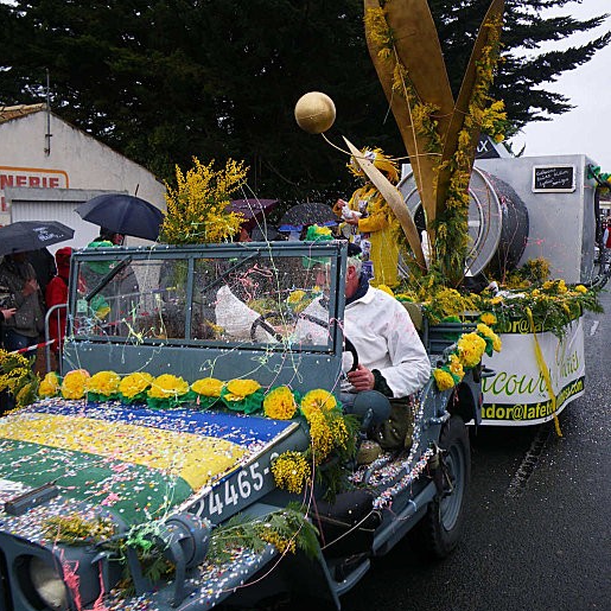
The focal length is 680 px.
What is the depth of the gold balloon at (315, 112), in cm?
450.0
